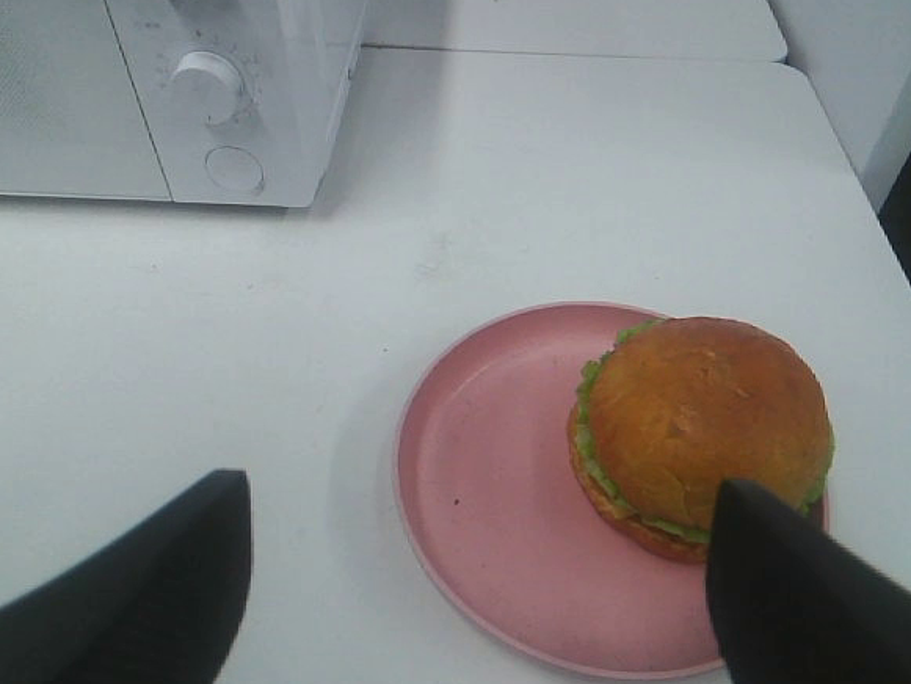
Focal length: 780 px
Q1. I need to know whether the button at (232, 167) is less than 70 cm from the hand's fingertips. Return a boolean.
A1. true

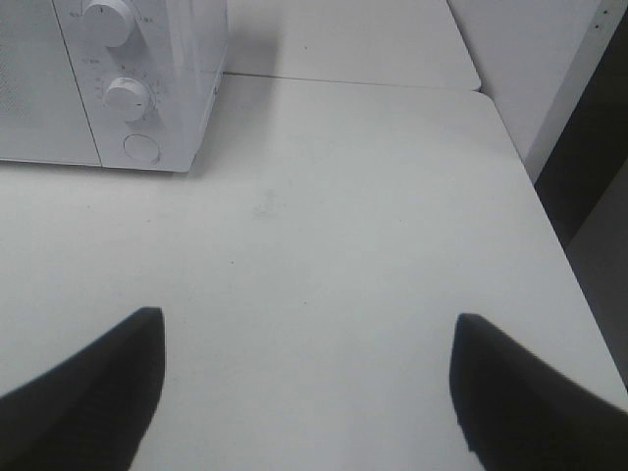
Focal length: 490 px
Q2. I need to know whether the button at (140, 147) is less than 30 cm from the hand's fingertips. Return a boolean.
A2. false

